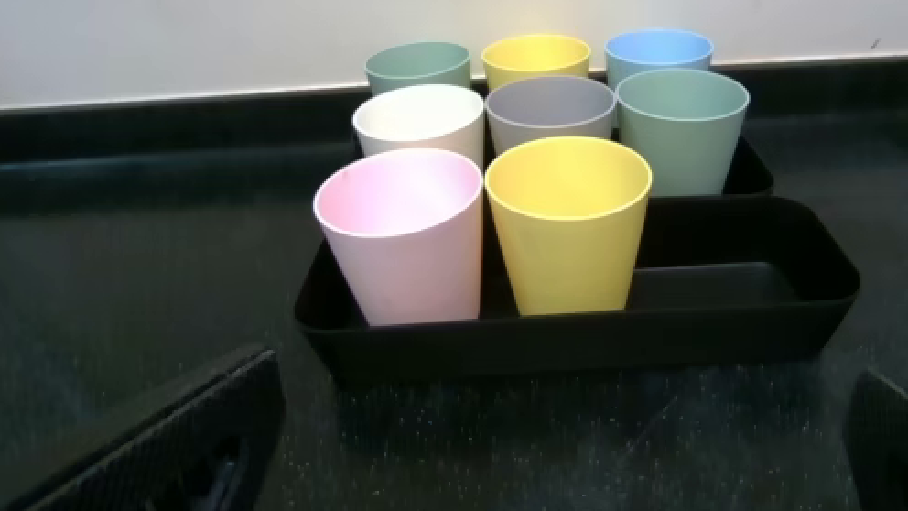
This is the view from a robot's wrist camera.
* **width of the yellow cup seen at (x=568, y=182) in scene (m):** 0.065
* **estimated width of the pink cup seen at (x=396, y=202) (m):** 0.068
